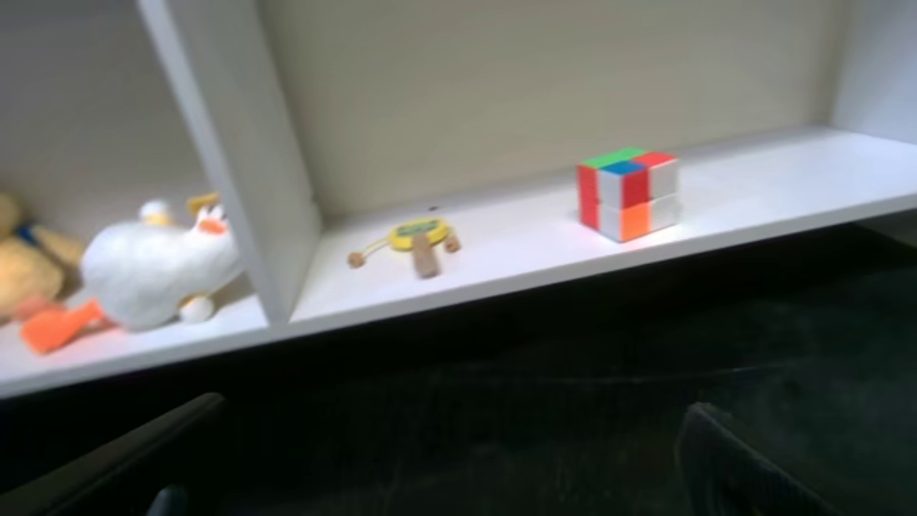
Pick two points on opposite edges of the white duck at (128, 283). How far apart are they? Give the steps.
Actual span ≈ 7.4 cm
Edge pixels: (117, 226), (138, 330)
Span in the image = √((138 − 117)² + (330 − 226)²) = 106 px
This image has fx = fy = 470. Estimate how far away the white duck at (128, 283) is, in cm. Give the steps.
Depth = focal length × actual span / span in the image = 470 × 7.4 / 106 = 32.8 cm
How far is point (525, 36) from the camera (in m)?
0.422
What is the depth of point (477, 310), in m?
0.441
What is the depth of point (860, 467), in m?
0.244
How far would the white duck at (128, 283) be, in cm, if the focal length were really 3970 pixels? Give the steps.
Depth = focal length × actual span / span in the image = 3970 × 7.4 / 106 = 277.2 cm
